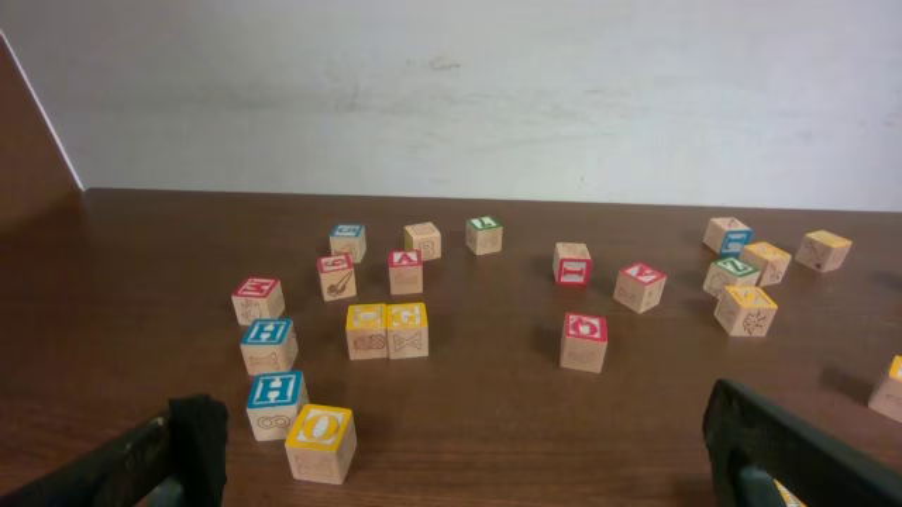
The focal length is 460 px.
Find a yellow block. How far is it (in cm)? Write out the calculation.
Pixel: (320, 424)
Edge pixels: (294, 425), (344, 431)
Size in the image = sqrt((344 - 294)^2 + (431 - 425)^2) = 50 px
Real size: about 3.0 cm
Depth = focal length * real size / size in the image = 460 * 3.0 / 50 = 27.6 cm
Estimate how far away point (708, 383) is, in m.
0.341
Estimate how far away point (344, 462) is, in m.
0.264
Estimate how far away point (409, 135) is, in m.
0.612
